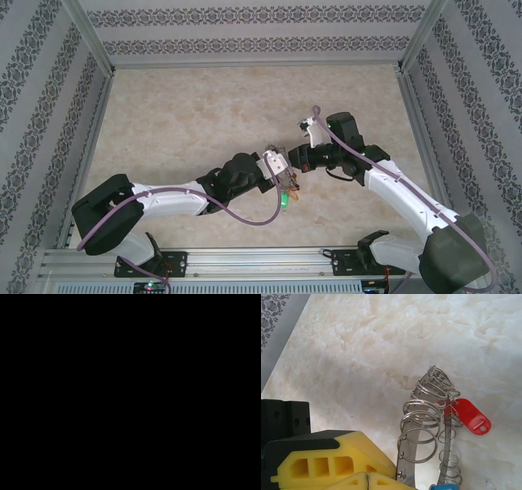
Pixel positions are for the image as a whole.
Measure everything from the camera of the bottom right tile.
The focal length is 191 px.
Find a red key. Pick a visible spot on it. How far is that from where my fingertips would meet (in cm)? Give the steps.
Where the fingertips would meet: pixel (369, 482), depth ≈ 9.3 cm
Red key: pixel (471, 417), depth ≈ 20.7 cm
Forward = object depth - fingertip depth = 20.7 - 9.3 = 11.4 cm
Right of the fingertips ≈ 11.4 cm
Down from the fingertips ≈ -2.8 cm
Distance = sqrt(forward^2 + right^2 + down^2) = sqrt(11.4^2 + 11.4^2 + (-2.8)^2) = 16.4 cm
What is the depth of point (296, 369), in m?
0.538
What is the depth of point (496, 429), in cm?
20.6
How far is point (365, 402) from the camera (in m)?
0.338
